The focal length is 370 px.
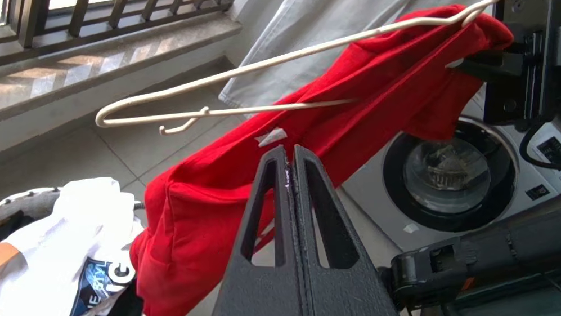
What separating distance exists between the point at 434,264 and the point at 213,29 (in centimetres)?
116.8

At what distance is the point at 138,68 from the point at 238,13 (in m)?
0.59

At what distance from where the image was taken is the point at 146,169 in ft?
3.99

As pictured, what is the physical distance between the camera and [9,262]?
55.4cm

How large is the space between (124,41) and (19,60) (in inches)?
13.10

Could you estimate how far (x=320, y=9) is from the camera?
0.84m

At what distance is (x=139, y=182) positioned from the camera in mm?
1175

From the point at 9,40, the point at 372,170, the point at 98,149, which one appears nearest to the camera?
the point at 9,40

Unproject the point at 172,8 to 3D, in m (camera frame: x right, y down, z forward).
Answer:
(-0.362, -0.496, 1.211)

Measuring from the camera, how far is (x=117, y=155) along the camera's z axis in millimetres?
1175

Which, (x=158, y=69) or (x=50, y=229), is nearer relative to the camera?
(x=50, y=229)

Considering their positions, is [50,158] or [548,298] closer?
[50,158]

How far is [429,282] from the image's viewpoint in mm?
580

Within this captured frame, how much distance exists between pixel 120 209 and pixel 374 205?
1221 millimetres

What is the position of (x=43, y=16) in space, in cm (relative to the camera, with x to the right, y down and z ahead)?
(-55.6, -33.1, 82.6)

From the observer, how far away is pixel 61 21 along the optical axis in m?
0.89

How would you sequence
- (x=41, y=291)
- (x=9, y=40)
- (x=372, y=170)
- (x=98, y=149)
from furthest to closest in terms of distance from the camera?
(x=372, y=170) > (x=98, y=149) > (x=9, y=40) > (x=41, y=291)

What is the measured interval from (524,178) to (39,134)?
161.6 centimetres

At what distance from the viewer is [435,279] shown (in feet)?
1.89

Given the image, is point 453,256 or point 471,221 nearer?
point 453,256

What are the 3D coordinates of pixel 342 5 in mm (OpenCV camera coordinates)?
(134, -331, 821)

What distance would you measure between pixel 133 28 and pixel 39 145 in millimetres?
438

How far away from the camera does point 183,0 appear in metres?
1.27
